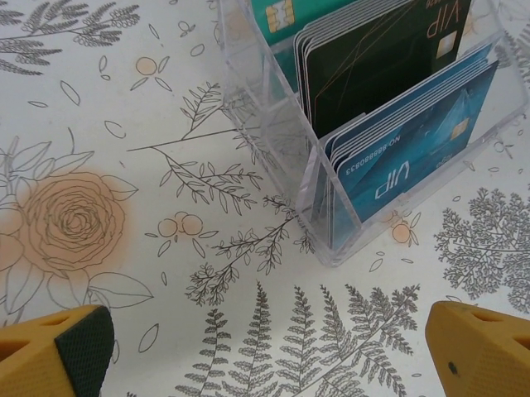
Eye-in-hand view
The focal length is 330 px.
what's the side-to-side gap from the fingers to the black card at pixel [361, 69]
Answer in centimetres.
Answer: 3.4 right
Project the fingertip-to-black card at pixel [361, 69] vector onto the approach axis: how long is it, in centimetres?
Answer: 5.6
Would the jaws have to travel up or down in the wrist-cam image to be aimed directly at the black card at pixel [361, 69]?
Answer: up
